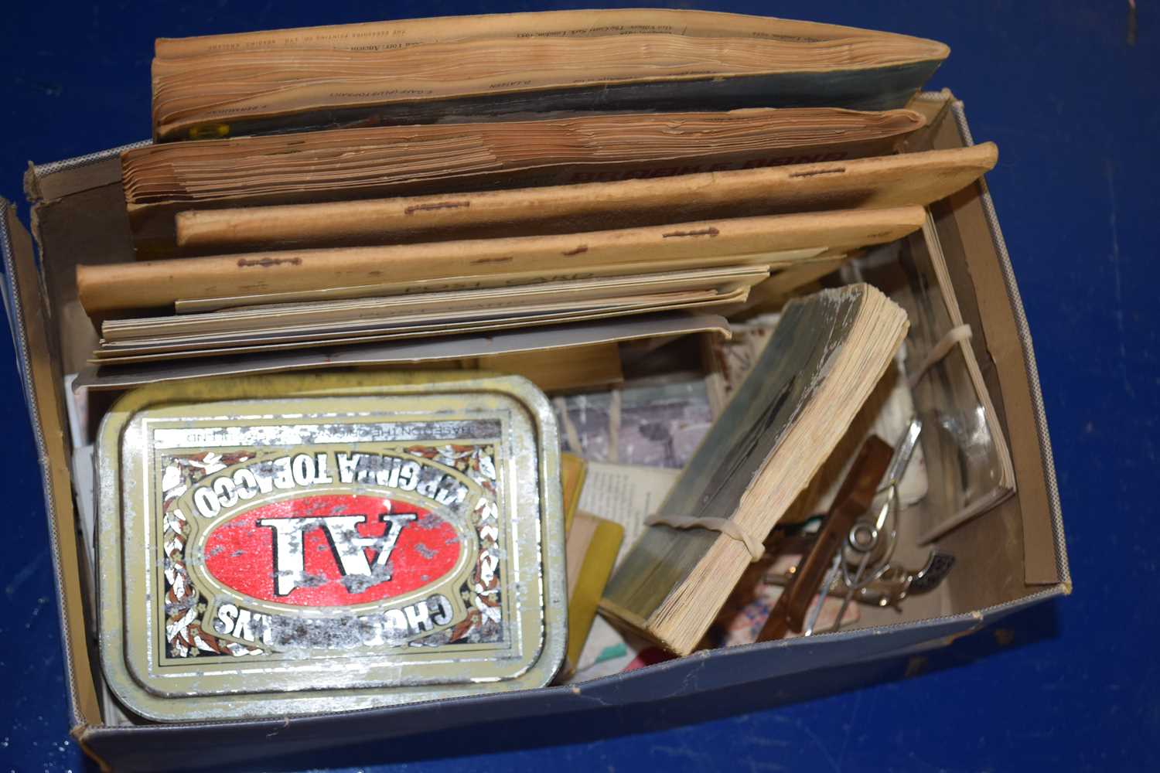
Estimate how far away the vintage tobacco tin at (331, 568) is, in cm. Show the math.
Opposite edges: (95, 551), (567, 554)
True size ≈ 10.6 cm
Apparent size = √((567 − 95)² + (554 − 551)²) = 472 px
Focal length ≈ 2200 px
Depth = focal length × true size / apparent size = 2200 × 10.6 / 472 = 49.4 cm
